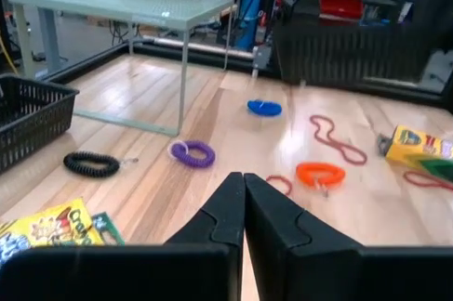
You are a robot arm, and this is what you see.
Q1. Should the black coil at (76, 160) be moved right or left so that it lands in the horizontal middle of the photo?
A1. right

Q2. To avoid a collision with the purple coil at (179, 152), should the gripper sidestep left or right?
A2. right

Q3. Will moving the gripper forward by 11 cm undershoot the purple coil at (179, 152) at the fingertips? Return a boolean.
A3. true

